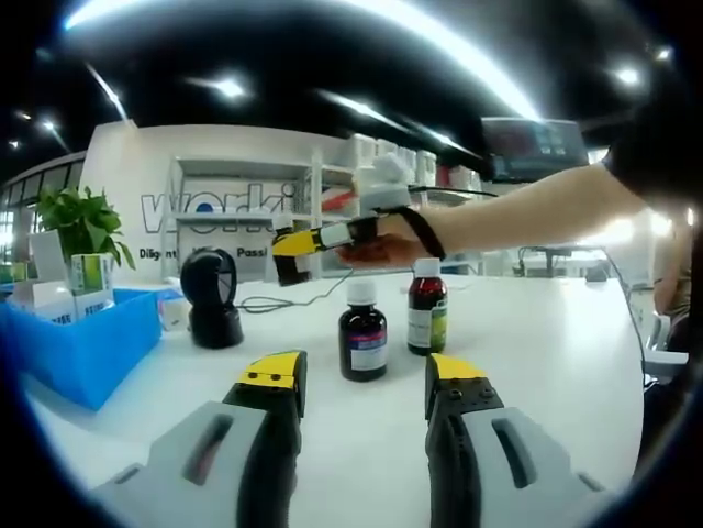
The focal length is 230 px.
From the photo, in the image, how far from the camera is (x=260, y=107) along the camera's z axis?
78.58 inches

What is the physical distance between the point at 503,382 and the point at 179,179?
228.8 centimetres

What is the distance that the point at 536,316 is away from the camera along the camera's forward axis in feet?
1.10

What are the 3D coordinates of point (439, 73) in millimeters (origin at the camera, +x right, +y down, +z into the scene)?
(965, -2216, 1942)

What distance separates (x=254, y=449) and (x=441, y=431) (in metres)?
0.06

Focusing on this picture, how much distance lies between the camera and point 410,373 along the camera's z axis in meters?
0.22

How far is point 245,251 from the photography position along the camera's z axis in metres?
2.12

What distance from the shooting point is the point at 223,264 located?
10.72 inches

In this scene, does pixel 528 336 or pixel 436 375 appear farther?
pixel 528 336

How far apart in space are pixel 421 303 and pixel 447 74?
9.968 feet

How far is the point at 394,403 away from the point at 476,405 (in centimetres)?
12.2

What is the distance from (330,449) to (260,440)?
0.10 m

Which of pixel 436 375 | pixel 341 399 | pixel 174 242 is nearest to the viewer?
pixel 436 375

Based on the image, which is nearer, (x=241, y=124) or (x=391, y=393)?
(x=391, y=393)

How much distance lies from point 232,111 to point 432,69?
2.32 meters

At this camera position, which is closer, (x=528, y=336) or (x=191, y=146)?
(x=528, y=336)

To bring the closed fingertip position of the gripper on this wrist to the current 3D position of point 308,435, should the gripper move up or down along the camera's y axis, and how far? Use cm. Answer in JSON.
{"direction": "down", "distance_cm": 7.0}

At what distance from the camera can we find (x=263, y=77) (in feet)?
5.49

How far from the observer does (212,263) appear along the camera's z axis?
0.843 feet

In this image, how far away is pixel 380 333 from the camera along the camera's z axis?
8.13 inches

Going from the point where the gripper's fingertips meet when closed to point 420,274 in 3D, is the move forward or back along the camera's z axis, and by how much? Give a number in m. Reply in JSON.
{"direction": "forward", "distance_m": 0.138}

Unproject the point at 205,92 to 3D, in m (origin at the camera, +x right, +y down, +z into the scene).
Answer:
(-1.613, -1.789, 1.572)

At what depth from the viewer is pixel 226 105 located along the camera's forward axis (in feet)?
5.97

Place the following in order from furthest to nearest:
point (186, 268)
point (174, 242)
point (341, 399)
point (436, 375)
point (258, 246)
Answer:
point (258, 246) → point (174, 242) → point (186, 268) → point (341, 399) → point (436, 375)

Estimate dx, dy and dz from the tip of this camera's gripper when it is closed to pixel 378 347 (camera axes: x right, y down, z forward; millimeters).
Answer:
(22, 28, 81)

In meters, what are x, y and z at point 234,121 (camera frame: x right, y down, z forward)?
(-1.391, -1.578, 2.006)

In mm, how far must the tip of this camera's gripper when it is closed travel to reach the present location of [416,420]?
83
